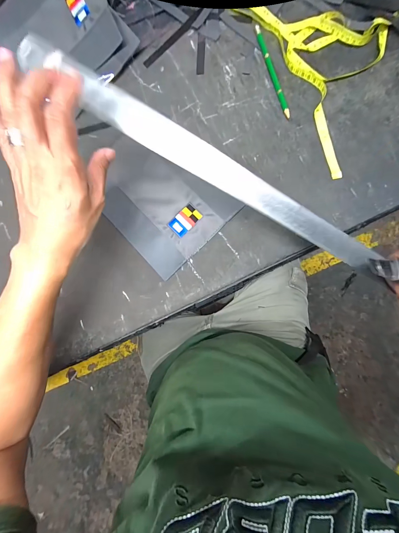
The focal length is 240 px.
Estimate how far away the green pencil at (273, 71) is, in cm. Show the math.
Opposite edges: (255, 25), (289, 118)
Actual span across the view: about 15.6 cm
Span in pixels = sqrt((289 - 255)^2 + (118 - 25)^2) = 99 px
Depth = focal length * actual span / span in pixels = 240 * 15.6 / 99 = 37.8 cm
